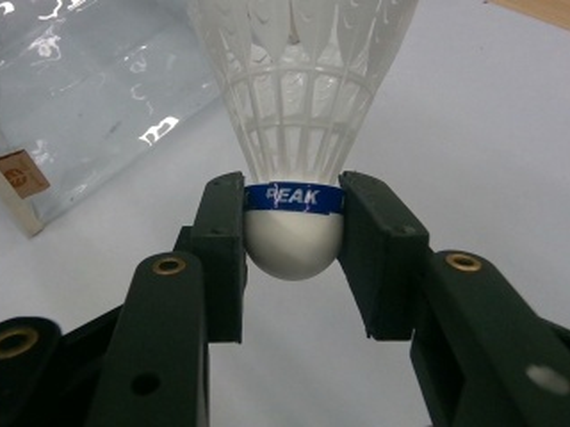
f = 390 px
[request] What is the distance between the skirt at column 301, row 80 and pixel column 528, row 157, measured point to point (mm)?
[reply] 209
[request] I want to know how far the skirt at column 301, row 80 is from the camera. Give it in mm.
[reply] 95
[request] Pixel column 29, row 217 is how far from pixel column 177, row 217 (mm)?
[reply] 92
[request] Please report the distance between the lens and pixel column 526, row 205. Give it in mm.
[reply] 230
